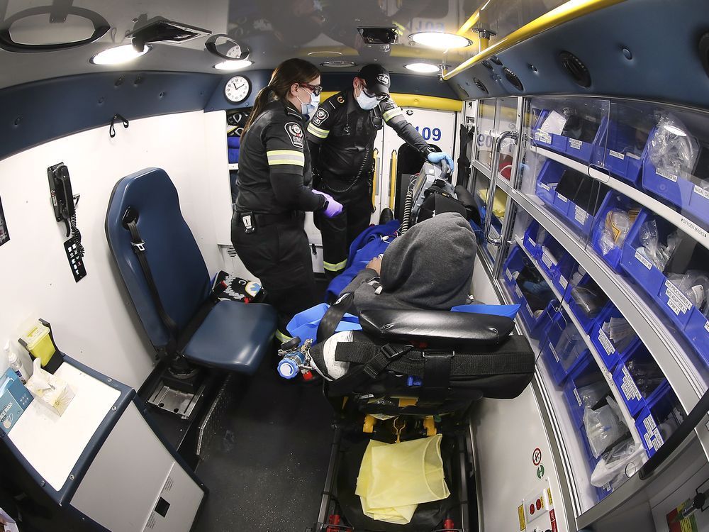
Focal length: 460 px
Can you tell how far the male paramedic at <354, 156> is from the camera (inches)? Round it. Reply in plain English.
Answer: Seen from the camera, the male paramedic at <354, 156> lies at a depth of 115 inches.
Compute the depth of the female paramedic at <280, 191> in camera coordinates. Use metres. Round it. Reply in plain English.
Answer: From the viewpoint of this photo, the female paramedic at <280, 191> is 2.21 metres away.
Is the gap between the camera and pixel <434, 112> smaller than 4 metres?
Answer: yes
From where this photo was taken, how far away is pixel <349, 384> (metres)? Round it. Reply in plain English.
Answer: Seen from the camera, pixel <349, 384> lies at a depth of 1.42 metres.
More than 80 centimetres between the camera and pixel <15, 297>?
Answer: yes
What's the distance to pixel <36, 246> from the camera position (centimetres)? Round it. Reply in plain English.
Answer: The estimated depth of pixel <36, 246> from the camera is 176 centimetres.
